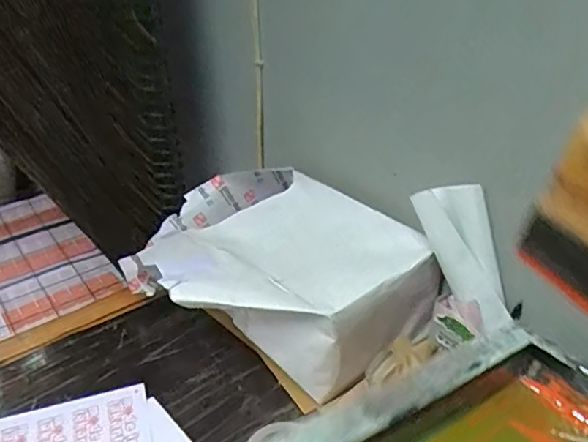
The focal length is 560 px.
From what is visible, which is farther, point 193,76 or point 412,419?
point 193,76

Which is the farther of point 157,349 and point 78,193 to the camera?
point 78,193

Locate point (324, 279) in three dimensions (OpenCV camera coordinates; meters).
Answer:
(0.041, 0.080, 0.765)

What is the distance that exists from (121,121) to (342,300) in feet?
1.869

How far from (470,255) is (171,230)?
0.483 metres

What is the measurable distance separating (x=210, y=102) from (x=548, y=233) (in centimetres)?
107.6

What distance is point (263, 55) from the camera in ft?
3.155

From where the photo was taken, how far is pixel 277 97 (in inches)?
40.15

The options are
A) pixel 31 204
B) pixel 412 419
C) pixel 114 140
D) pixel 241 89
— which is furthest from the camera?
pixel 31 204

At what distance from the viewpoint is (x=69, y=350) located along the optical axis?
853 millimetres

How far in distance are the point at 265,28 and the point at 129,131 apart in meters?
0.322

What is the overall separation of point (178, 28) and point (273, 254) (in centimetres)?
50.5

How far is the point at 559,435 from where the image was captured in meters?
0.499

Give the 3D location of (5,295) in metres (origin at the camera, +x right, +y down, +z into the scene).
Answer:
(-0.804, 0.207, 1.561)

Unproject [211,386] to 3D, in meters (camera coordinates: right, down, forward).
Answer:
(-0.116, 0.234, 0.793)

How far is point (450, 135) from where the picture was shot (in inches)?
44.67

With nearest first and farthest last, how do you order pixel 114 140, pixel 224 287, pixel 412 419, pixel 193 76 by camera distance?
pixel 412 419 < pixel 224 287 < pixel 114 140 < pixel 193 76

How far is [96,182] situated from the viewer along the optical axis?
110.9 cm

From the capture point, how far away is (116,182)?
1.128 metres

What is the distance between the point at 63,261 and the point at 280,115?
0.922 metres

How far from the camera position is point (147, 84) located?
1050 mm

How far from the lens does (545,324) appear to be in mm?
718

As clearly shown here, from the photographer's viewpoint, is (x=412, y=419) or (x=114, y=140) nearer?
(x=412, y=419)
